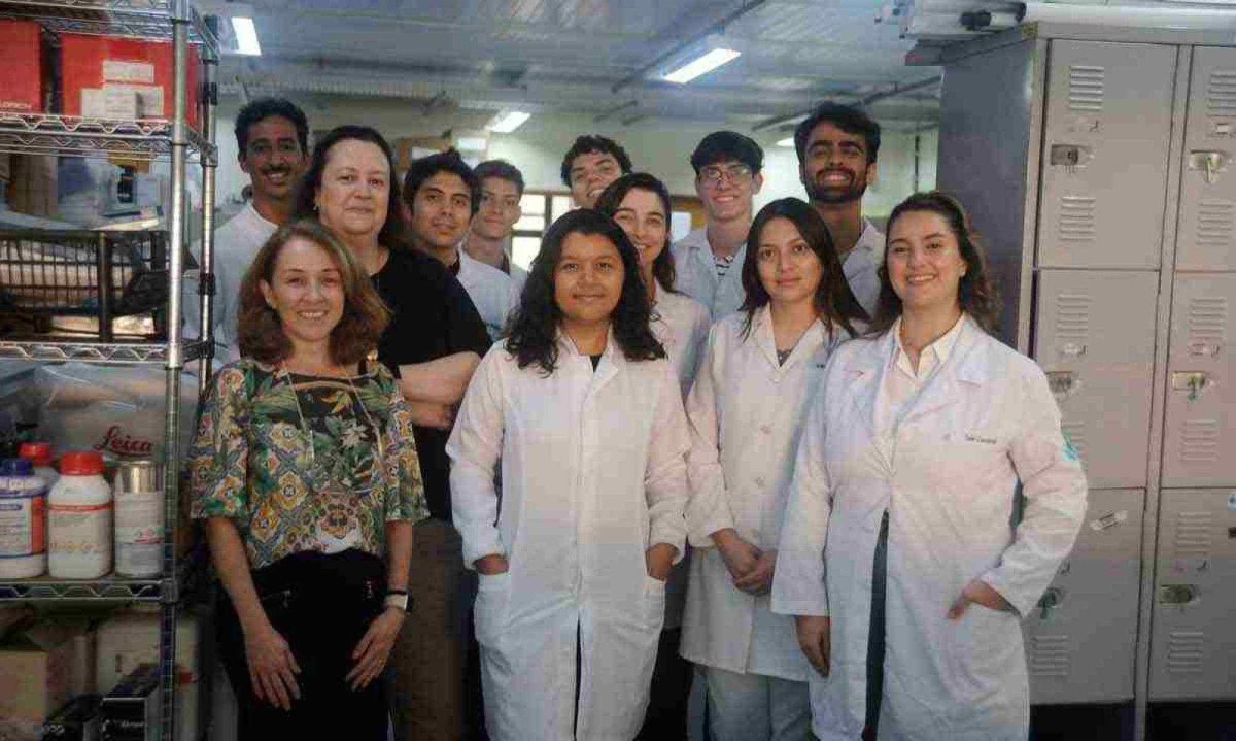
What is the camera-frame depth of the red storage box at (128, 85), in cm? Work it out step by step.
Edge pixels: (59, 75), (197, 86)
Physical size across the view ~ 29.0 cm
Apparent size = sqrt((197 - 59)**2 + (86 - 75)**2) = 138 px
Focal length ~ 1000 px
Depth = focal length * physical size / apparent size = 1000 * 29.0 / 138 = 210.1 cm
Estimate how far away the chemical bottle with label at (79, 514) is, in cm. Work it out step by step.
Edge pixels: (79, 450), (79, 579)
Physical size across the view ~ 26.5 cm
Apparent size = 579 - 450 = 129 px
Depth = focal length * physical size / apparent size = 1000 * 26.5 / 129 = 205.4 cm
